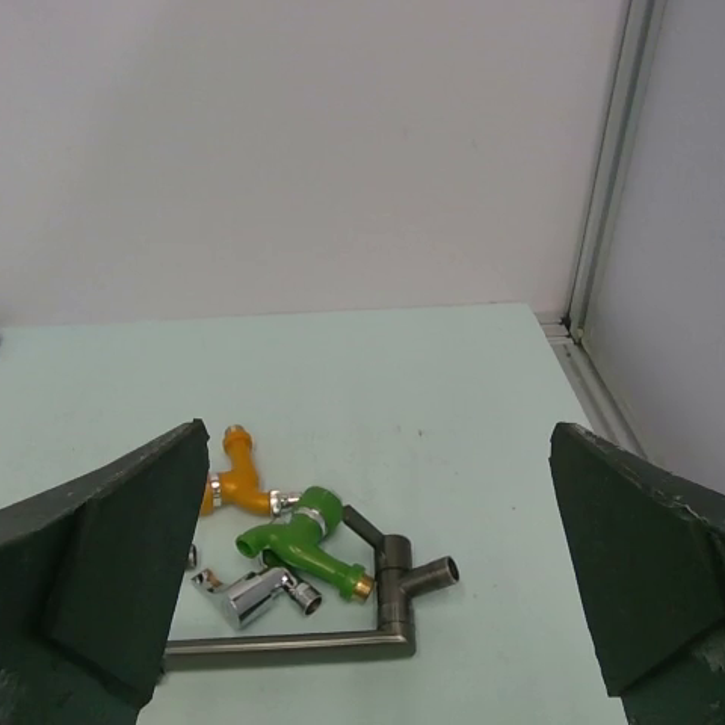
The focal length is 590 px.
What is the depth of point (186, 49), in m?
0.572
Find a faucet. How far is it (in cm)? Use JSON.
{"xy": [236, 484], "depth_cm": 49.7}
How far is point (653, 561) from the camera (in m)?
0.092
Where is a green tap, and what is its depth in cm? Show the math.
Location: (293, 542)
Endpoints: (302, 568), (333, 495)
Size in the image = √((333 - 302)² + (568 - 495)²) = 79 px
Physical size ≈ 6.3 cm
Depth = focal length × physical size / size in the image = 590 × 6.3 / 79 = 47.1 cm
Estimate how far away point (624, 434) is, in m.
0.594
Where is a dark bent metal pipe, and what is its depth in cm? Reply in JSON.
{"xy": [401, 582], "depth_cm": 41.9}
